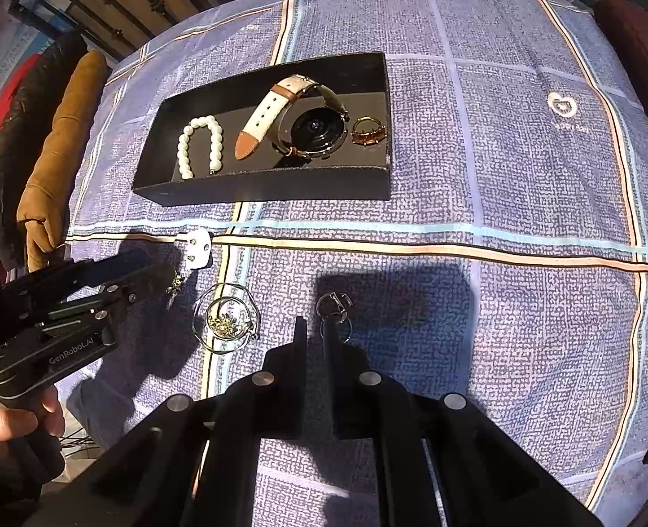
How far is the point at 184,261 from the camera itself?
195mm

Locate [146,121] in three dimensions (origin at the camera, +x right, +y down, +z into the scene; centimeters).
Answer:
(-21.1, -16.8, 24.6)

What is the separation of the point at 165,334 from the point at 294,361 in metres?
0.146

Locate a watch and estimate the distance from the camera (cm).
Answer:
(309,127), 17.9 cm

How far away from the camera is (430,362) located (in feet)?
0.449

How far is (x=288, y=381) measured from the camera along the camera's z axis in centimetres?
8.4

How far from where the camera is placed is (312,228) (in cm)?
17.4

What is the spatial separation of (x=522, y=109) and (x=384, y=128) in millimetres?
114

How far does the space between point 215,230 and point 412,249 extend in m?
0.140

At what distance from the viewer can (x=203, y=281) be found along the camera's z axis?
0.616 feet

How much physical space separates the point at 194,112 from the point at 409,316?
0.810 ft

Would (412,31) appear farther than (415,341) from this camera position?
Yes

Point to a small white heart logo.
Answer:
(562, 104)

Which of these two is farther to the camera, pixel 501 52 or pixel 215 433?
pixel 501 52

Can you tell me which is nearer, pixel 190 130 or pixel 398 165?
pixel 398 165

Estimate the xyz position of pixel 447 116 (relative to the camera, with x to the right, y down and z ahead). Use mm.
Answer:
(87, -101, 158)

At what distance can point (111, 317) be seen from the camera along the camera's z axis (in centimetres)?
10.3

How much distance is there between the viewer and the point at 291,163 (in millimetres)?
187

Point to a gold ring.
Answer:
(369,131)

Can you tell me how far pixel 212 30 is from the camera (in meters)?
0.251
